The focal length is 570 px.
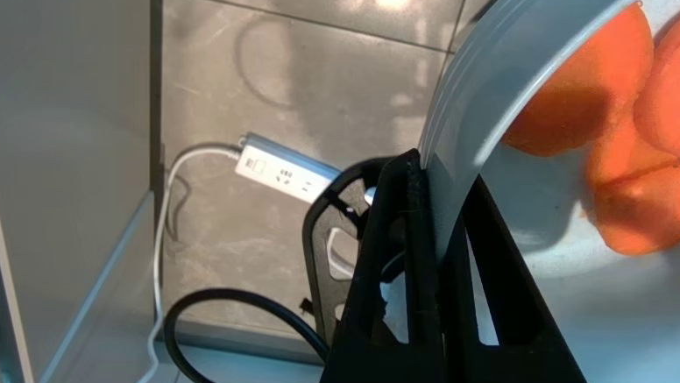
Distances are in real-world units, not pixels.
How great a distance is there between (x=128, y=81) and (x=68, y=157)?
14.1 centimetres

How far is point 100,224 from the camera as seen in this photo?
61.0 centimetres

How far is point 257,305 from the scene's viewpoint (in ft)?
3.243

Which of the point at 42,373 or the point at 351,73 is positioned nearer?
the point at 42,373

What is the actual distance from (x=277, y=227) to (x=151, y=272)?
0.202m

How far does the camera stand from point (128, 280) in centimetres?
73.3

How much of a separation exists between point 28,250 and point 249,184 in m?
0.442

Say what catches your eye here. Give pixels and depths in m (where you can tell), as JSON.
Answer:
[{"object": "scraps", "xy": [660, 122]}, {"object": "white power strip", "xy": [283, 169], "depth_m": 0.831}]

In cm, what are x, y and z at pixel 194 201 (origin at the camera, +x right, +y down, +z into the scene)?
(-22.7, 1.5, 91.1)

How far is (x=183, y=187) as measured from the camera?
35.34 inches

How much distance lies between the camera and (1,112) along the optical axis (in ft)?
1.262

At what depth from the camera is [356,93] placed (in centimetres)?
78.6

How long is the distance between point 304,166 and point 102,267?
310 mm

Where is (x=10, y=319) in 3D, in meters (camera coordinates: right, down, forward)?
(-0.255, 0.100, 0.456)

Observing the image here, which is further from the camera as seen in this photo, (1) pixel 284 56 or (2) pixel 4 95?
(1) pixel 284 56

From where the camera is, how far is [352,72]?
770 mm

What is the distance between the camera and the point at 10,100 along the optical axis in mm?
391

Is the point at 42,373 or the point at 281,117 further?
the point at 281,117
